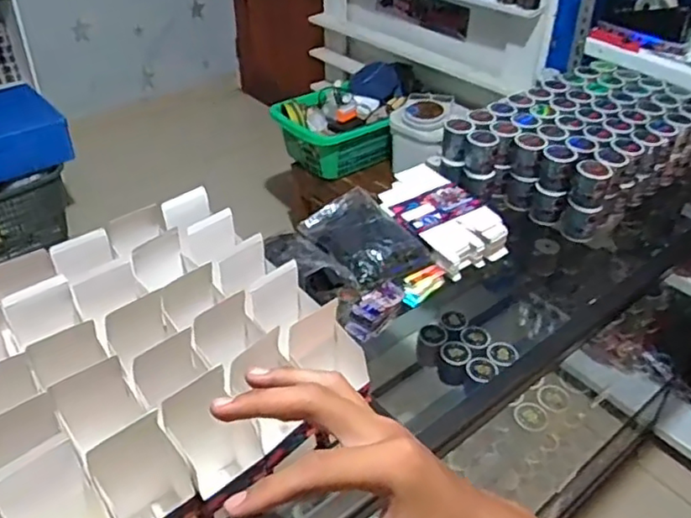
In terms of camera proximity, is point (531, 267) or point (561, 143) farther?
point (531, 267)

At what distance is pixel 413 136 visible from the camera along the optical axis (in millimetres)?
1998

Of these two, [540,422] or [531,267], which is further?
[531,267]

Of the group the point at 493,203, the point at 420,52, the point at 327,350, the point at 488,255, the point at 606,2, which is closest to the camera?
the point at 327,350

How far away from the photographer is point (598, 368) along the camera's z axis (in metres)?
1.796

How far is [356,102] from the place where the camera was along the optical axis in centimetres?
223.6

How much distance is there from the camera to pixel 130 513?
65.1 centimetres

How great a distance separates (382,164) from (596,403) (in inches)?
39.69

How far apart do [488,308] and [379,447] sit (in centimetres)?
160.2

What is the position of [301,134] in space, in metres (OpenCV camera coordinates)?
(-0.152, -0.434, 2.154)

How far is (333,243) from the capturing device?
100.1 centimetres

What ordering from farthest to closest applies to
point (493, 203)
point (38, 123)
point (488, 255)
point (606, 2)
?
point (38, 123) > point (606, 2) > point (493, 203) > point (488, 255)

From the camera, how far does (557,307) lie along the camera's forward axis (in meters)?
1.744

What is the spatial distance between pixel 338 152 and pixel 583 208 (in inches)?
47.36

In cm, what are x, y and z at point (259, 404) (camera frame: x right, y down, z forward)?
(-4.5, 7.7, 33.5)

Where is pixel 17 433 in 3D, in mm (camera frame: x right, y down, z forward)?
(-304, 161, 593)

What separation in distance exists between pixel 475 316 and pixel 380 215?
0.991m

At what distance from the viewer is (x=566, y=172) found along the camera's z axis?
101.8cm

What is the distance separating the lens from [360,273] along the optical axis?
927mm

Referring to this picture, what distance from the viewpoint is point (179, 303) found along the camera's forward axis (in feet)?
2.413

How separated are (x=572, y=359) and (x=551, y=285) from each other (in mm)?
290

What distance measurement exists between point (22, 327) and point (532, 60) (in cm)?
175.4
